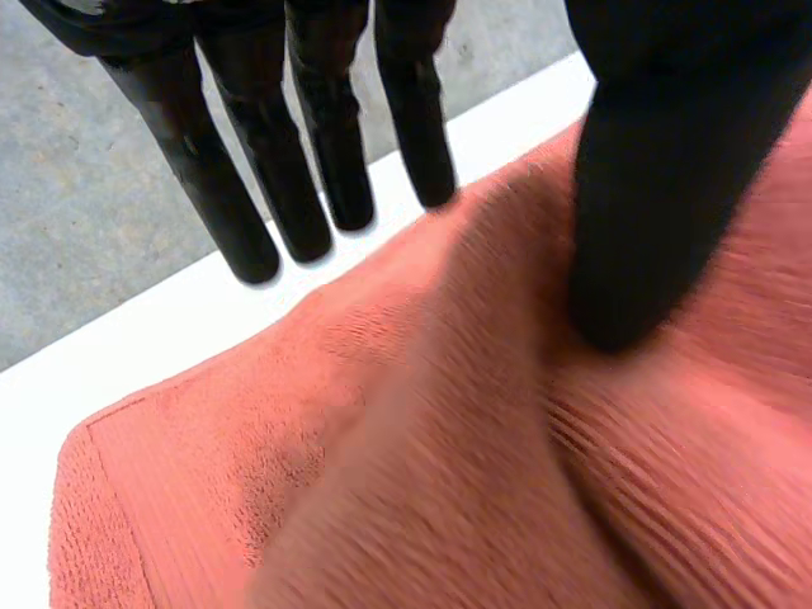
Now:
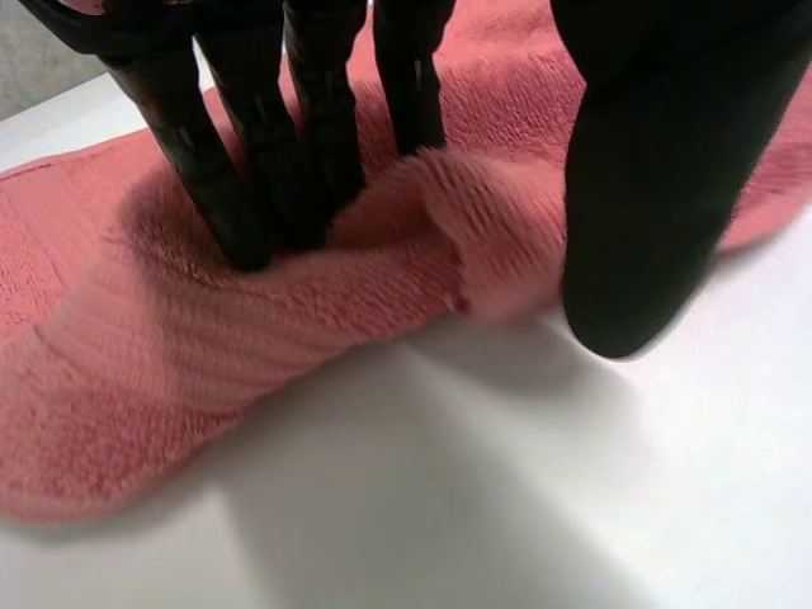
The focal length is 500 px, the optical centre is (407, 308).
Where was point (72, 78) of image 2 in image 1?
[170, 266]
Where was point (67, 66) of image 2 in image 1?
[167, 257]
